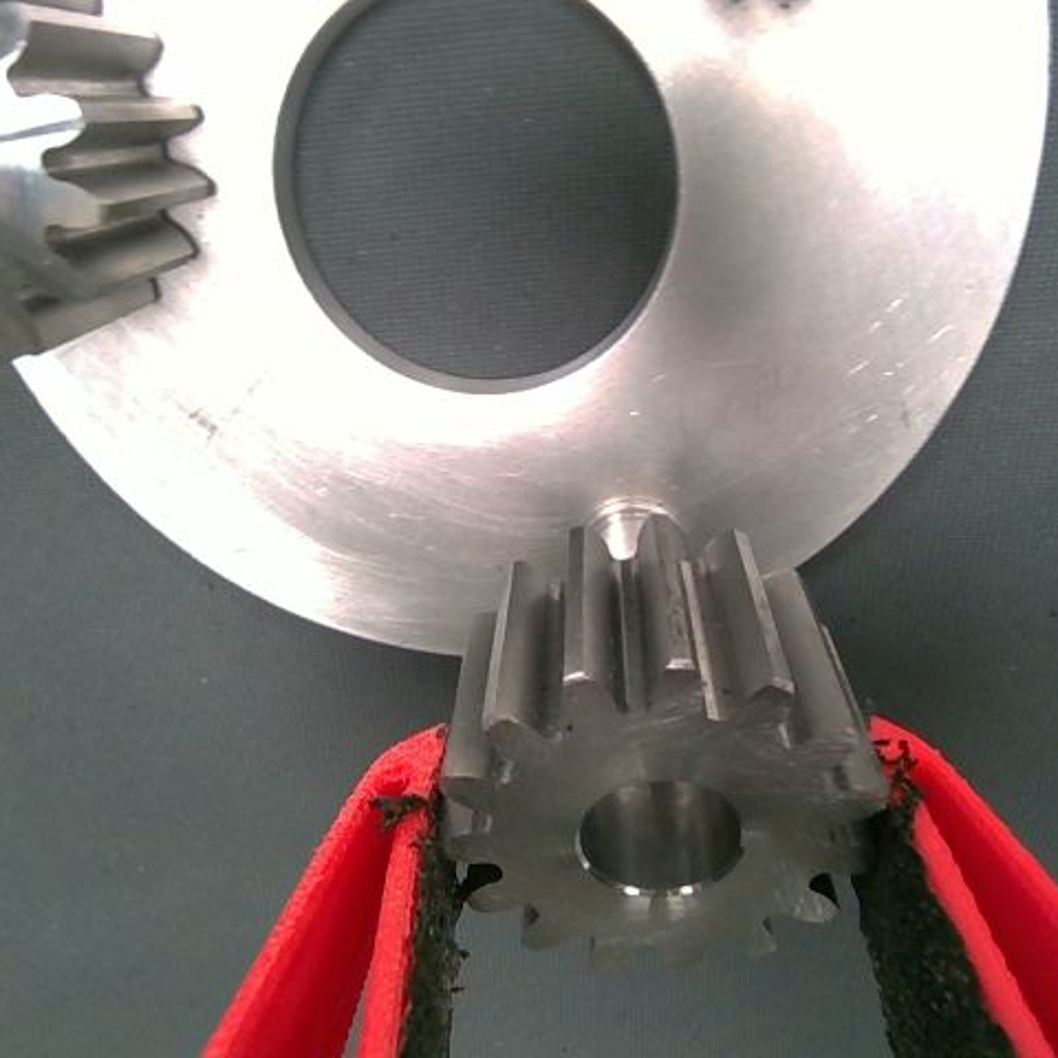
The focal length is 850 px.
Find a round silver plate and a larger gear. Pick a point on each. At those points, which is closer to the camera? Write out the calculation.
Round silver plate: pixel (860, 137), depth ≈ 10.1 cm
Larger gear: pixel (664, 772), depth ≈ 7.5 cm
Depths: 7.5 < 10.1
Closer to the camera: larger gear
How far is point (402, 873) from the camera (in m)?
0.071
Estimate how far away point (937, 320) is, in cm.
10.9
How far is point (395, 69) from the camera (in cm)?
10.4
